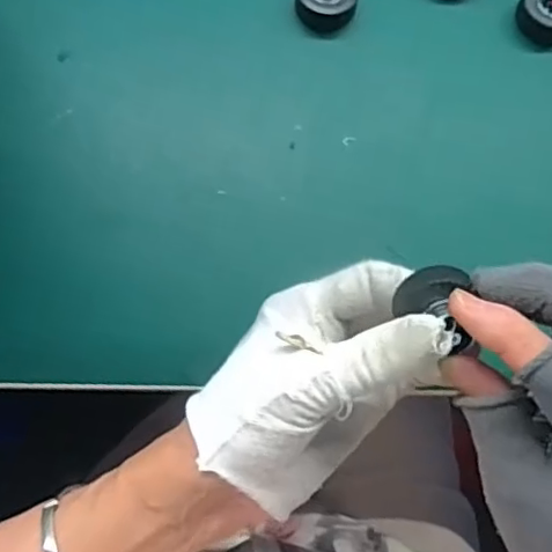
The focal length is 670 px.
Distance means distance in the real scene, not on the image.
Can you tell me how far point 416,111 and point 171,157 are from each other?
0.151 meters

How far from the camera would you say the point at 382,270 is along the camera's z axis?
12.06 inches

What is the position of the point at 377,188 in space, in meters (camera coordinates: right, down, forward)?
(0.060, -0.052, 0.392)

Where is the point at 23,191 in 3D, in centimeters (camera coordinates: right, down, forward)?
(-14.6, -5.0, 38.4)

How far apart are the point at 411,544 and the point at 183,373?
0.707 ft

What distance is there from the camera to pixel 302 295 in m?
0.312

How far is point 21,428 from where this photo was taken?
854mm

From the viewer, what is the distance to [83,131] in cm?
39.3

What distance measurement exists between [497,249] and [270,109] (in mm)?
160

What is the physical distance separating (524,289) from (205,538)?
7.19 inches

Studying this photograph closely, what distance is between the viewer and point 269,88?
41.2cm

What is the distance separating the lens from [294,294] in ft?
1.026

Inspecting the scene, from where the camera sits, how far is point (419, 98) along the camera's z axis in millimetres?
407

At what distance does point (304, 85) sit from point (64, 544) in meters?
0.288

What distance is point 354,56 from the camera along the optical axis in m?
0.412

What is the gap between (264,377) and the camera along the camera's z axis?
0.944ft

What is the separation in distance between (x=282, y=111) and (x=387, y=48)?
0.077 metres

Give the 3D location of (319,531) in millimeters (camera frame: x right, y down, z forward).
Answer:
(30, 175, 462)
